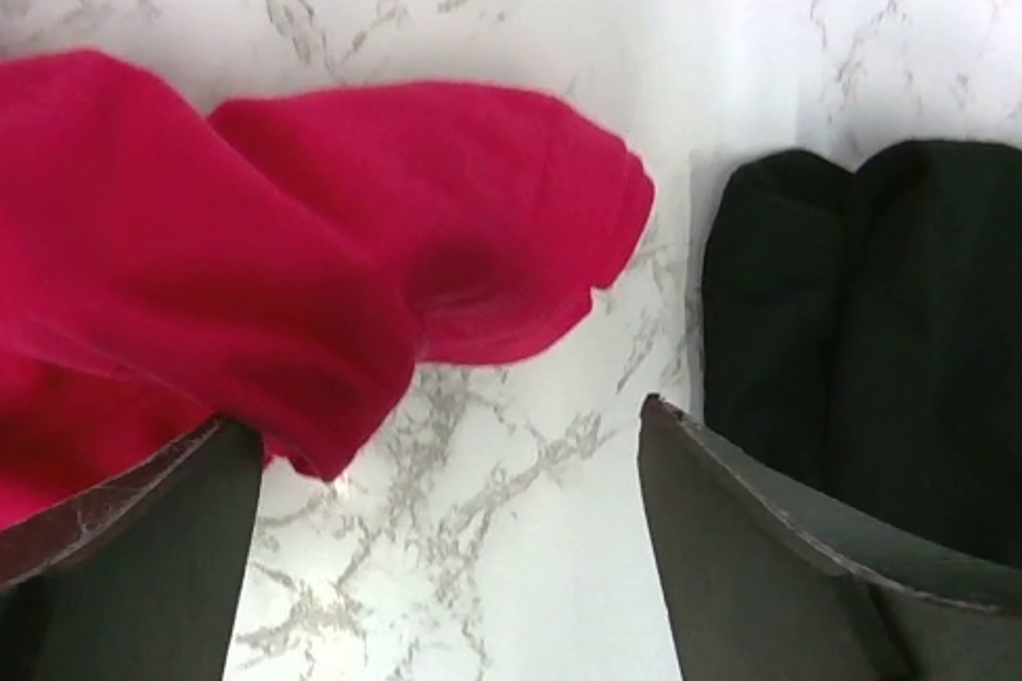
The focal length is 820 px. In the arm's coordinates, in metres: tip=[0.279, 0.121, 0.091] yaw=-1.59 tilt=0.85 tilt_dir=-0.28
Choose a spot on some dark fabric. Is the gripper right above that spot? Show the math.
Dark fabric: pixel (920, 311)
Where the gripper would land: (411, 397)
Gap right in the image ≈ 0.161 m
Gap up in the image ≈ 0.014 m
Image right, in the arm's axes = (cos(yaw), sin(yaw)) = (cos(-1.59), sin(-1.59)) = (-0.019, -1.000)
Image up, in the arm's axes = (-sin(yaw), cos(yaw)) = (1.000, -0.019)
Move = gap right * image right + gap up * image up = 0.161 * (-0.019, -1.000) + 0.014 * (1.000, -0.019) = (0.011, -0.161) m
Target = tip + move = (0.279, 0.121) + (0.011, -0.161) = (0.290, -0.040) m
Distance to move = sqrt(0.011^2 + (-0.161)^2) = 0.161 m
Lined up (within 0.02 m)? 0.161 >= 0.02, so no
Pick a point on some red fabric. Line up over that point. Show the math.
Red fabric: pixel (55, 265)
Where the gripper would land: (411, 397)
Gap right in the image ≈ -0.070 m
Gap up in the image ≈ 0.030 m
Image right, in the arm's axes = (cos(yaw), sin(yaw)) = (cos(-1.59), sin(-1.59)) = (-0.019, -1.000)
Image up, in the arm's axes = (-sin(yaw), cos(yaw)) = (1.000, -0.019)
Move = gap right * image right + gap up * image up = -0.070 * (-0.019, -1.000) + 0.030 * (1.000, -0.019) = (0.031, 0.069) m
Target = tip + move = (0.279, 0.121) + (0.031, 0.069) = (0.310, 0.190) m
Distance to move = sqrt(0.031^2 + 0.069^2) = 0.076 m
Lined up before the move (within 0.02 m)? 0.076 >= 0.02, so no
